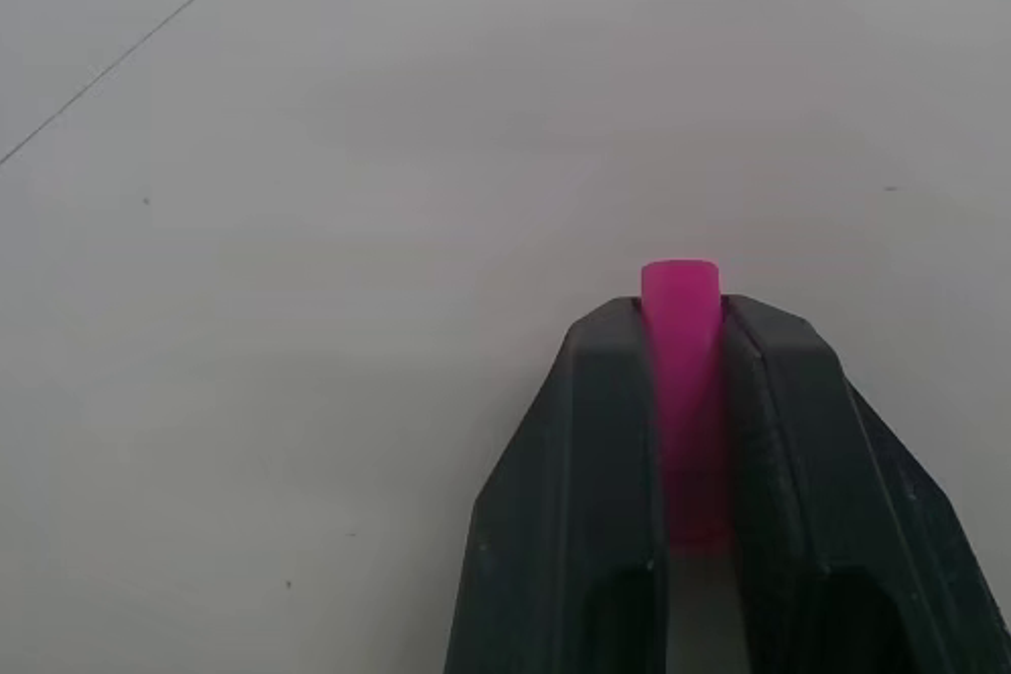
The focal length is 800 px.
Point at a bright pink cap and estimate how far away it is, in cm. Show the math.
Pixel: (679, 289)
Edge pixels: (680, 260), (690, 548)
Span in pixels = sqrt((690 - 680)**2 + (548 - 260)**2) = 288 px
Real span ~ 3.2 cm
Depth = focal length * real span / span in pixels = 800 * 3.2 / 288 = 8.9 cm
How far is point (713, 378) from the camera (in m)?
0.087
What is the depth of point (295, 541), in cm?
9.0
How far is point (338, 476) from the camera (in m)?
0.094
